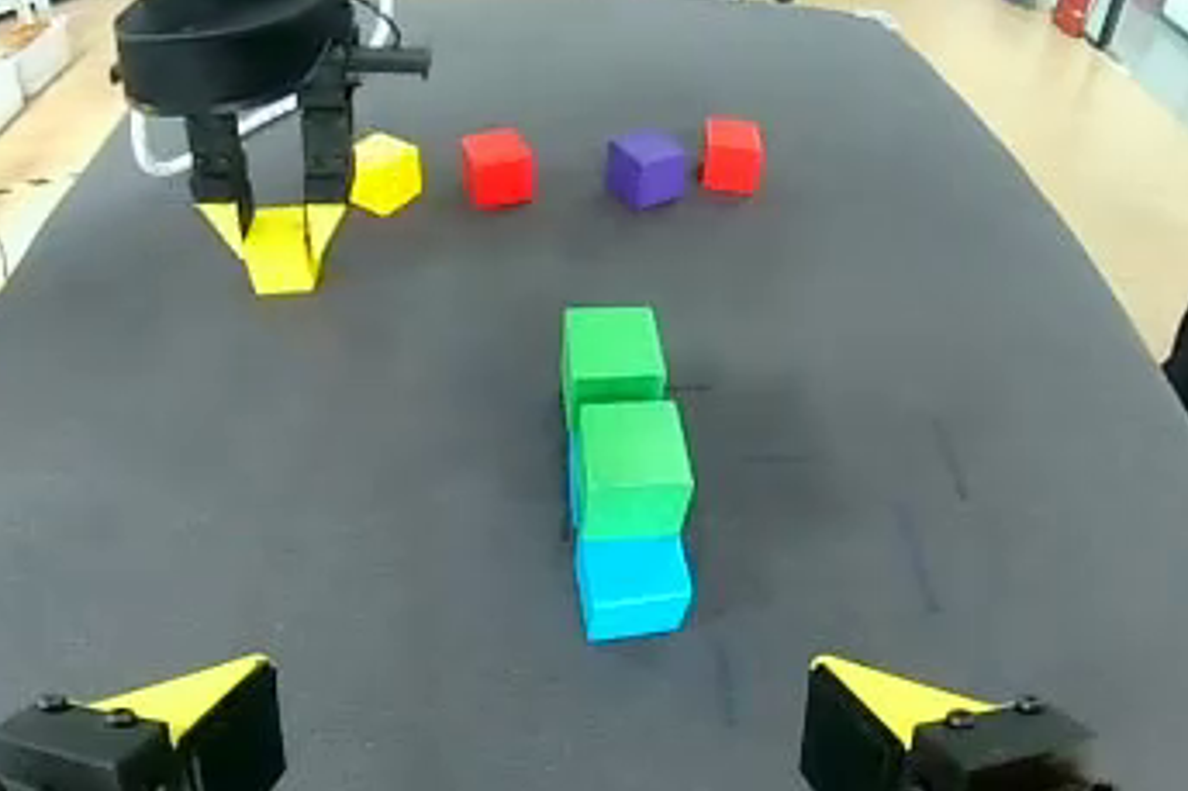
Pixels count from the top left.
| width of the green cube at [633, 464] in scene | 3.1 cm |
